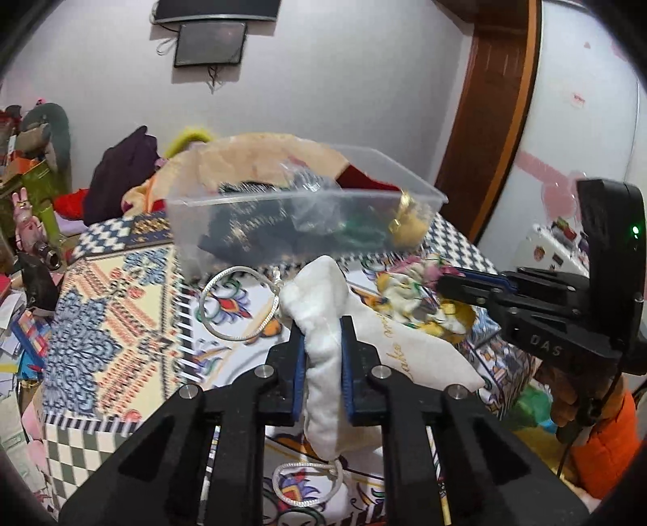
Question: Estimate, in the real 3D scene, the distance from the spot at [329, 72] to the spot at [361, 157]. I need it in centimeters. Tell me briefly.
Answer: The Euclidean distance from the spot at [329, 72] to the spot at [361, 157] measures 148.7cm.

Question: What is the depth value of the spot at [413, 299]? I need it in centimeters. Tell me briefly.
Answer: Along the camera's viewing axis, the spot at [413, 299] is 17.0cm out.

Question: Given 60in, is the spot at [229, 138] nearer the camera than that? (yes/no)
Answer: yes

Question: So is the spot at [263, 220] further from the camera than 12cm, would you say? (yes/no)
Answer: yes

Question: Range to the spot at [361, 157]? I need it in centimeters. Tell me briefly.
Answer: The spot at [361, 157] has a depth from the camera of 34.1cm.

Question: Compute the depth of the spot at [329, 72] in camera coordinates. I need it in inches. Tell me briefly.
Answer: The distance between the lens and the spot at [329, 72] is 52.0in.

